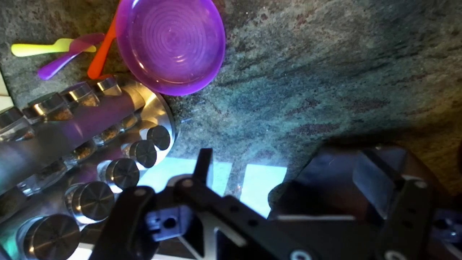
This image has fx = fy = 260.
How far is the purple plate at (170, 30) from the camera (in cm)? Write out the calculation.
Actual size ≈ 18.9 cm
Edge pixels: (118, 47), (225, 47)
Apparent size = 225 - 118 = 107 px
Depth = focal length · actual size / apparent size = 260 · 18.9 / 107 = 45.9 cm
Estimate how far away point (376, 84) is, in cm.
42.9
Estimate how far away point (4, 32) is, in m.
0.504
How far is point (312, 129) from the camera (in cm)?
47.7
